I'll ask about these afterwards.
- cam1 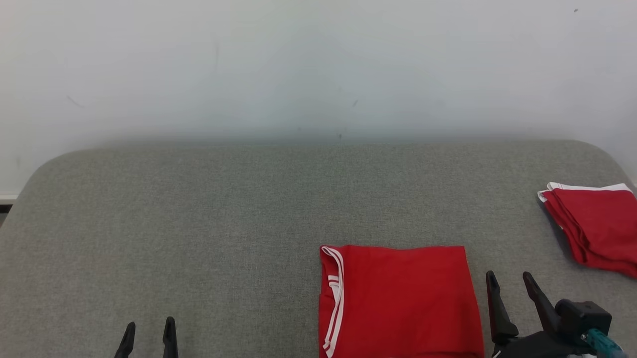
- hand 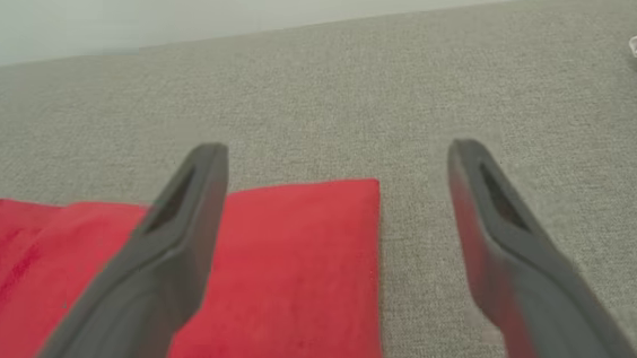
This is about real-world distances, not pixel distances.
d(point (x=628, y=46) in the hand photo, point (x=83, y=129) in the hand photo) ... 14 in
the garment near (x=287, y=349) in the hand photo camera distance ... 7 in
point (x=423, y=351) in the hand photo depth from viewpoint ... 8 in
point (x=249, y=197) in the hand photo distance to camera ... 10 in
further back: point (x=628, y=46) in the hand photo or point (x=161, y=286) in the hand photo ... point (x=628, y=46) in the hand photo
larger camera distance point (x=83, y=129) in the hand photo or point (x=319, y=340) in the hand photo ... point (x=83, y=129) in the hand photo
